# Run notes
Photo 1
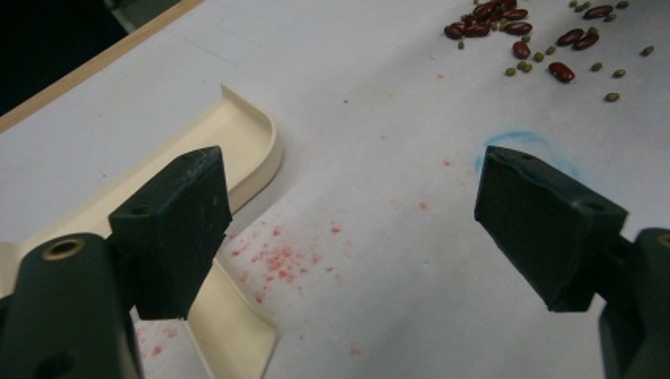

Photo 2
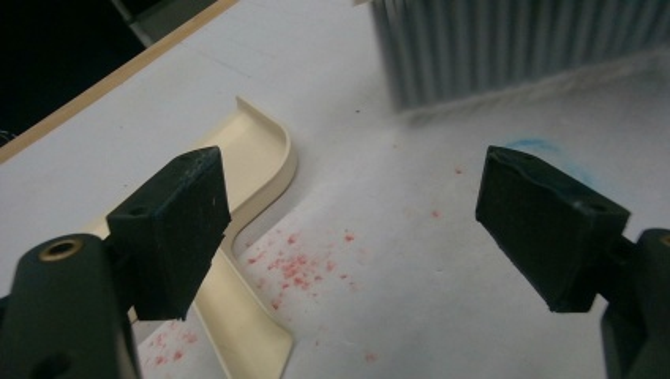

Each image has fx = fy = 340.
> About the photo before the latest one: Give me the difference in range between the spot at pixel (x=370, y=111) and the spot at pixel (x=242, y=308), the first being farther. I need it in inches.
2.3
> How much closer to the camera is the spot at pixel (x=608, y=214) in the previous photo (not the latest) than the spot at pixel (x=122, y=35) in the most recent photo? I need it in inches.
52.4
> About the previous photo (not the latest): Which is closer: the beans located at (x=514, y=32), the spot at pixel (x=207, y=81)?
beans located at (x=514, y=32)
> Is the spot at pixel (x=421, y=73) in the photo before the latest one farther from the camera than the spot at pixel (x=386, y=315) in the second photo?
Yes
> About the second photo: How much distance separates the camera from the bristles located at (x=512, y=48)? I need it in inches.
7.1
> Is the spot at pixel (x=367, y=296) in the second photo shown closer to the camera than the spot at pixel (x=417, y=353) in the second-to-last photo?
No
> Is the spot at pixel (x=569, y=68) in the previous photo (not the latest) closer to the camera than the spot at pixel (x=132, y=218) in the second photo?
No
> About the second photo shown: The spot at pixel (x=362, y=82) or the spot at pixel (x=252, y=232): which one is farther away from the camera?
spot at pixel (x=362, y=82)
